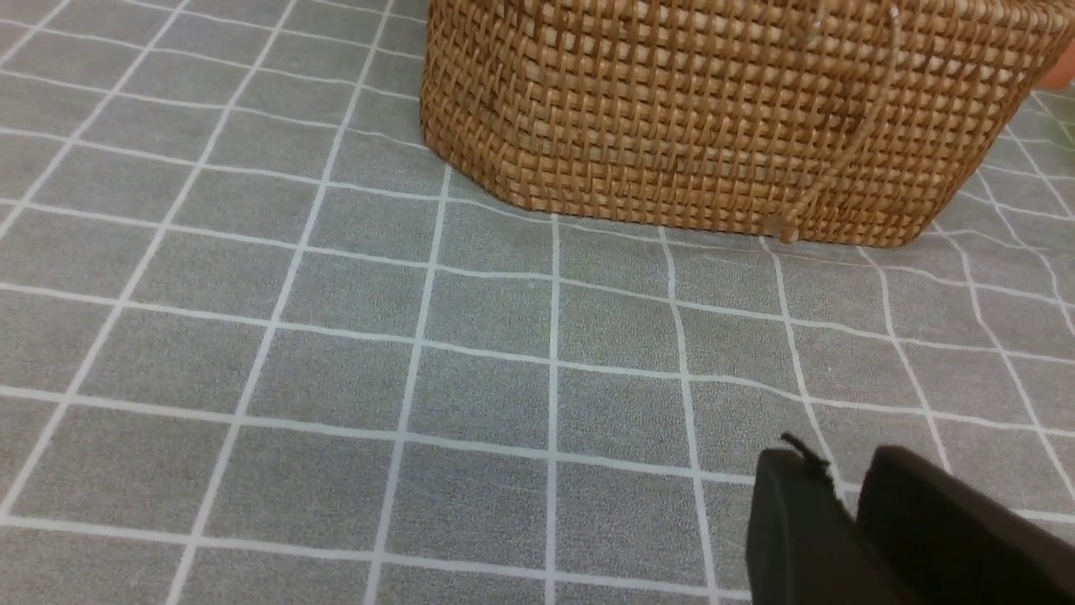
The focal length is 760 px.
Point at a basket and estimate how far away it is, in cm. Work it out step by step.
Position in the image: (714, 108)
Edges: (420, 123), (1007, 123)
Apparent size = 1007 - 420 = 587 px
Physical size ~ 25.1 cm
Depth = focal length * physical size / apparent size = 760 * 25.1 / 587 = 32.5 cm
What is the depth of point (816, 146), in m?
0.32
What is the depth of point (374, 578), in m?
0.21
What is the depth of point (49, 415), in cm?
22.3
